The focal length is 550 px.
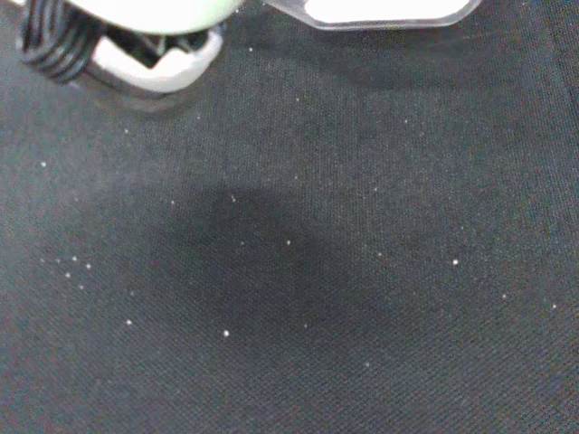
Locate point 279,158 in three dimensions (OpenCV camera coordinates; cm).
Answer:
(-0.3, -1.5, 13.6)

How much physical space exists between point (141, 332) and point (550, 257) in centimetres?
8.7

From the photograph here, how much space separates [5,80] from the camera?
0.157m

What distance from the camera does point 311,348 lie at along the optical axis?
0.111m

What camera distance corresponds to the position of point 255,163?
0.445 feet

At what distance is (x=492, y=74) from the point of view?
0.143 metres

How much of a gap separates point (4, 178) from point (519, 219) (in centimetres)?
12.3

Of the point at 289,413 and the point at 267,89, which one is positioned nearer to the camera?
the point at 289,413

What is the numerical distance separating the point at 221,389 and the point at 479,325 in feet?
0.172

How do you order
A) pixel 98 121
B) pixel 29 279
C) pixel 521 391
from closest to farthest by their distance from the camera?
pixel 521 391 < pixel 29 279 < pixel 98 121

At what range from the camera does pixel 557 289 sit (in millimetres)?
113

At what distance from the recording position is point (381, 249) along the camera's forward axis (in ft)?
0.397

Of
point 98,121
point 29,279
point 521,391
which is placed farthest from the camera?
point 98,121

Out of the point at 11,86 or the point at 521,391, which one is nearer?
the point at 521,391

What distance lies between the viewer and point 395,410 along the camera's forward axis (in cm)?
10.4

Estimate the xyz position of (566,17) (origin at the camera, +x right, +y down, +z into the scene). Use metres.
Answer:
(0.074, -0.054, 0.150)

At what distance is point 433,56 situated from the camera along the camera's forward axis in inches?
5.81

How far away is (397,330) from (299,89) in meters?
0.069

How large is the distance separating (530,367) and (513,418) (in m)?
0.010

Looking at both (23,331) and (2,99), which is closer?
(23,331)

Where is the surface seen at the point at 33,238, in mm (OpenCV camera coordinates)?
(-60, 5, 130)

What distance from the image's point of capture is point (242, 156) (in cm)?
13.7

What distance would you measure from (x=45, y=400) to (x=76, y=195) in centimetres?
4.9
